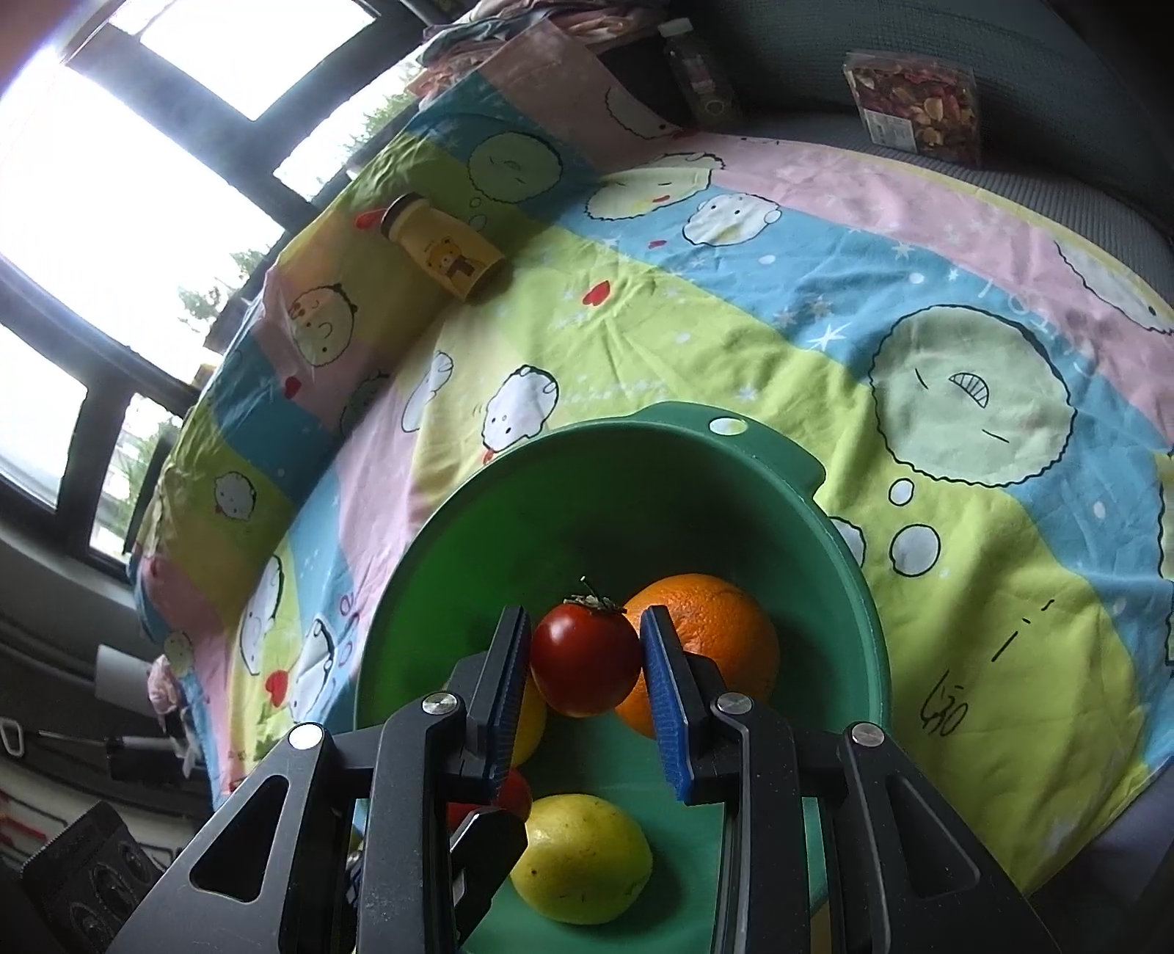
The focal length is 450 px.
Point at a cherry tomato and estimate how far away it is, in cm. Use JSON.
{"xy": [585, 647], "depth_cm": 11.3}
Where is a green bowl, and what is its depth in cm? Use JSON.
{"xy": [650, 494], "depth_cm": 18.3}
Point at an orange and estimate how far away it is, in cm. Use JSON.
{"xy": [719, 621], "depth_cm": 13.8}
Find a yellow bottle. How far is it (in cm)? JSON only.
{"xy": [450, 249], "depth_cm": 39.1}
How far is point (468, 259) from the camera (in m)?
0.397
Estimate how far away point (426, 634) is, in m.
0.206
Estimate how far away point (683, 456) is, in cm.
14.8
